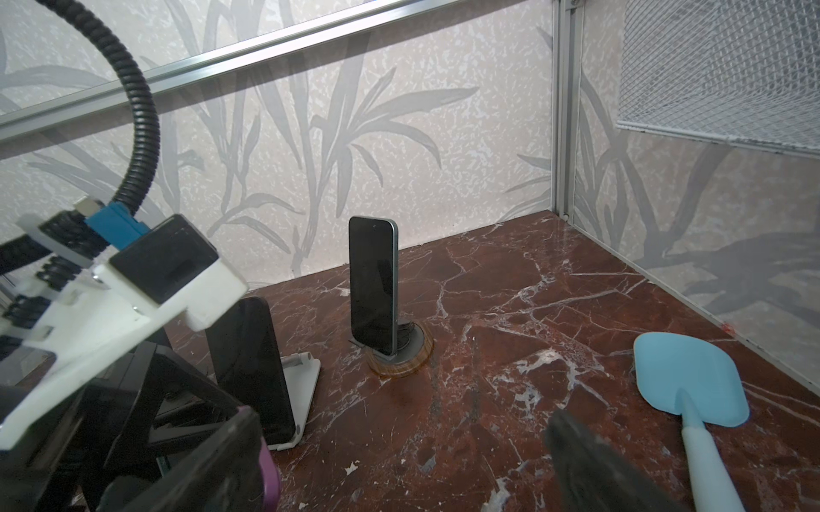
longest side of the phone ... 14.5 cm
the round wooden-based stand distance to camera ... 36.0 cm
